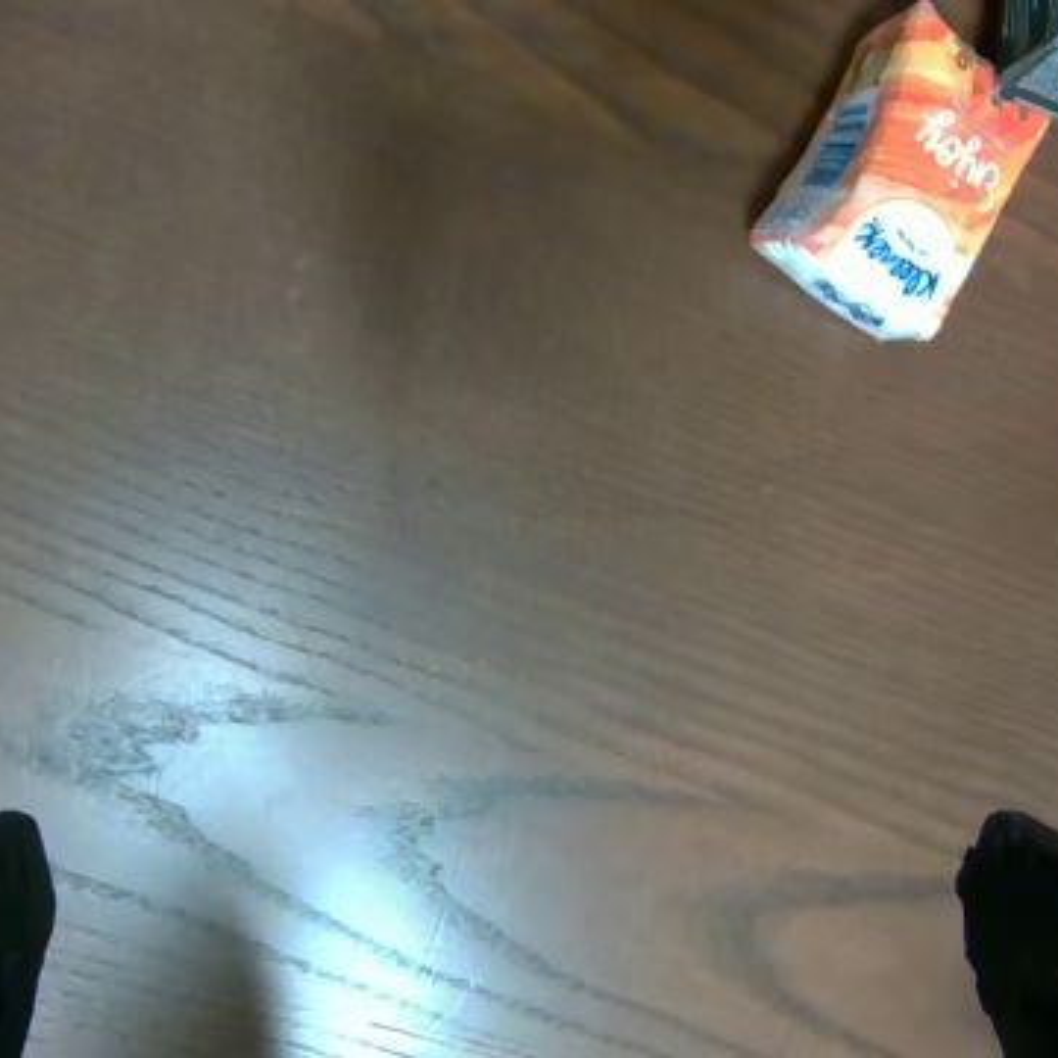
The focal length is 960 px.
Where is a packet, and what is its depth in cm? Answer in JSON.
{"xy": [880, 218], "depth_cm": 24.4}
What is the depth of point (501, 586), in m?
0.28
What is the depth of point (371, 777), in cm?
28.9
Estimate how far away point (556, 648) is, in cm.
29.0
